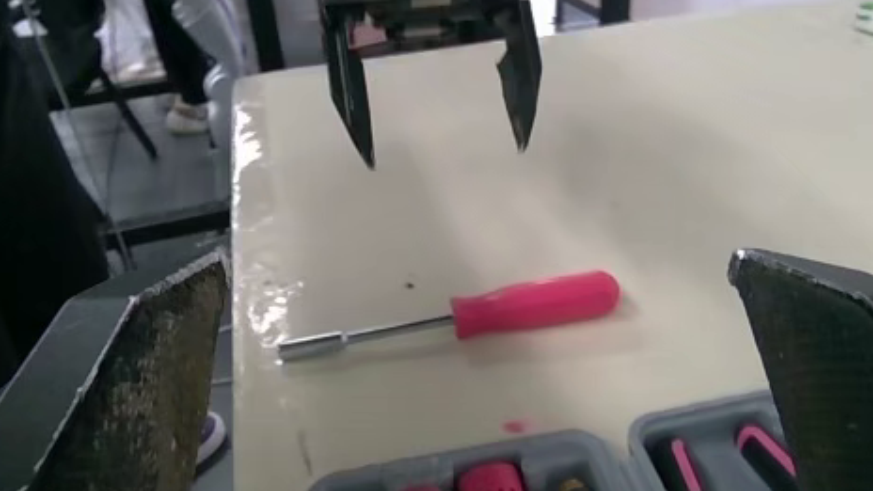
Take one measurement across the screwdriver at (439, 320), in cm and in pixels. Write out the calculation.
Physical size ≈ 17.3 cm
Edge pixels: (279, 346), (619, 291)
Size in pixels = √((619 − 279)² + (346 − 291)²) = 344 px
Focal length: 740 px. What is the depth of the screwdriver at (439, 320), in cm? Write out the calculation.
Depth = focal length × physical size / size in pixels = 740 × 17.3 / 344 = 37.2 cm
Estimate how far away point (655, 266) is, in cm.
40.2
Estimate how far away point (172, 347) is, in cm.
7.9
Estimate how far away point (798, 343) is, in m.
0.09
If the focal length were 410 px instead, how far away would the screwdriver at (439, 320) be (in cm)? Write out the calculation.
Depth = focal length × physical size / size in pixels = 410 × 17.3 / 344 = 20.6 cm
